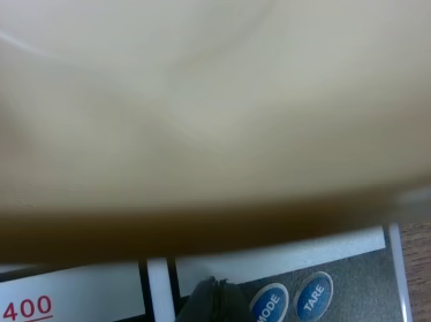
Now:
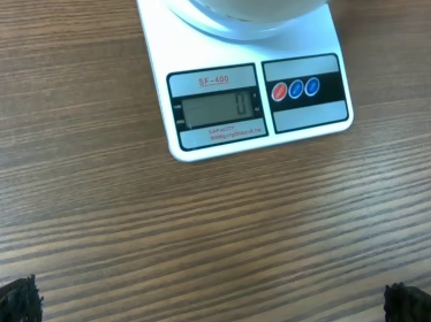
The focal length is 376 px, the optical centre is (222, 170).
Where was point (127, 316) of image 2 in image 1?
out of view
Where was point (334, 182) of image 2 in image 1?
out of view
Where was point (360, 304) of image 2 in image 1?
out of view
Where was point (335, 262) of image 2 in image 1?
out of view
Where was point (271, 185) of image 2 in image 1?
out of view
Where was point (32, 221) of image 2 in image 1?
out of view
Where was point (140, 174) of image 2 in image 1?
out of view
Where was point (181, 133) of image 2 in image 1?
out of view
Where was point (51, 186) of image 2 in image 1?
out of view
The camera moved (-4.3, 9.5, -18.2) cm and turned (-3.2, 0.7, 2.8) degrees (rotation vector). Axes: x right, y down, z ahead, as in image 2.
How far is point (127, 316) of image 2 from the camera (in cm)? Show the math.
Same point in image 1: out of view, so can't triangulate
Estimated depth ≈ 24.7 cm
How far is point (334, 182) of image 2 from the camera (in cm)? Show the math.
Same point in image 1: out of view, so can't triangulate
Estimated depth ≈ 30.5 cm
